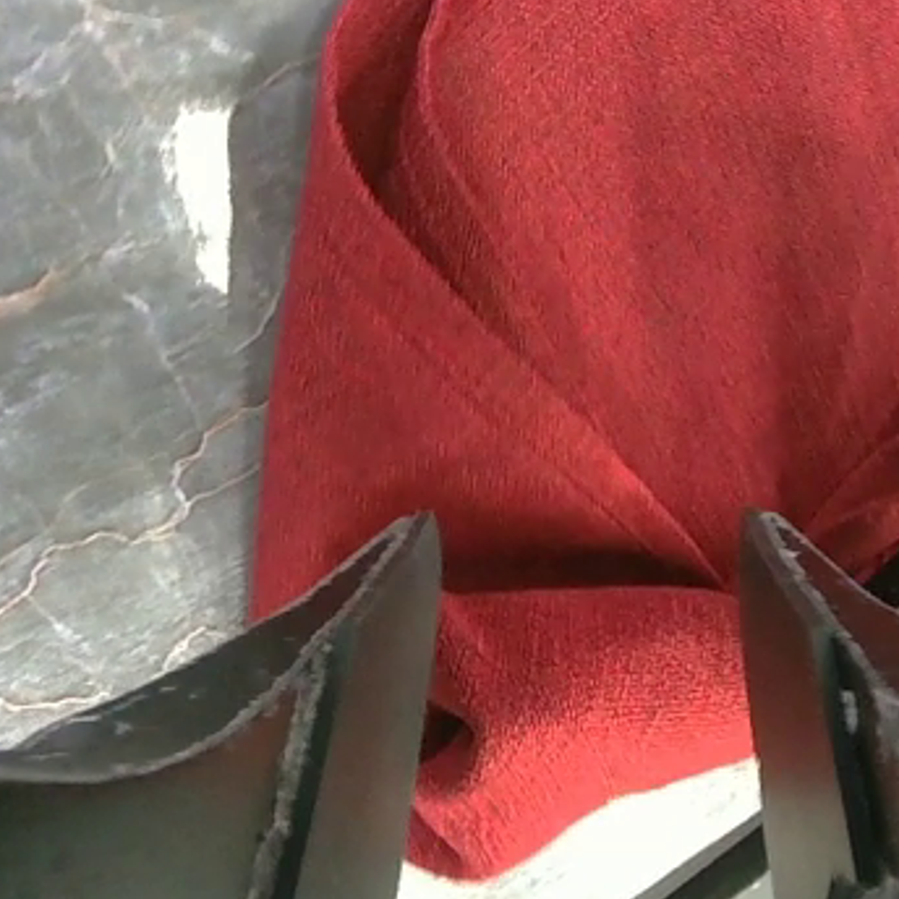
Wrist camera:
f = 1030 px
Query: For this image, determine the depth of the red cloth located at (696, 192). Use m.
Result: 0.214
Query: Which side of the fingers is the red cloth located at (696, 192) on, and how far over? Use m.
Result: right: 0.022
